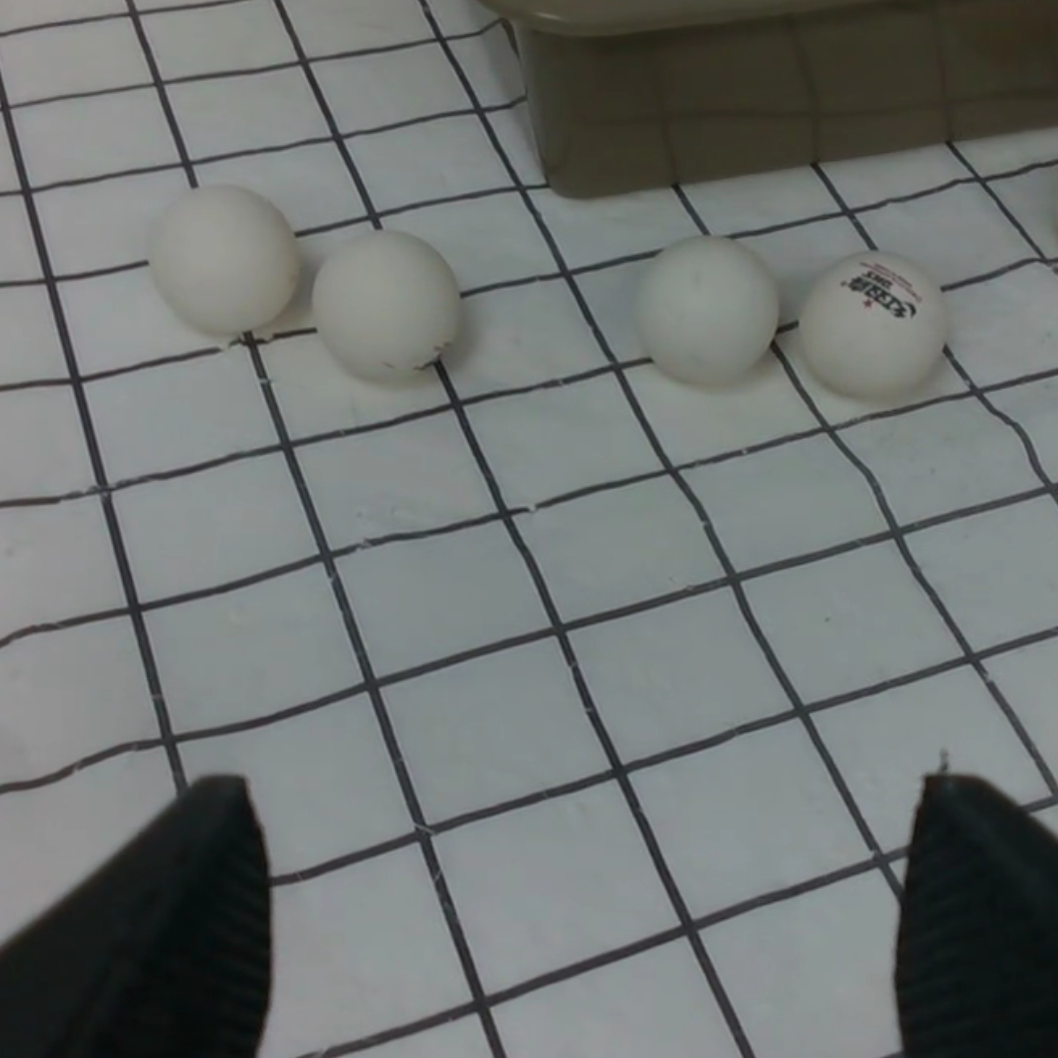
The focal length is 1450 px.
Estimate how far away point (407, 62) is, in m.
0.499
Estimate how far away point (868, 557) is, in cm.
38.8
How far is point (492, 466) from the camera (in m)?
0.396
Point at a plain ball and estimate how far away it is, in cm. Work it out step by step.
Location: (224, 255)
Edge pixels: (170, 205), (278, 313)
Size in the image = sqrt((278 - 170)^2 + (313 - 205)^2) = 153 px
Real size: about 4.1 cm
Distance from the camera = focal length * real size / size in the image = 1450 * 4.1 / 153 = 38.9 cm
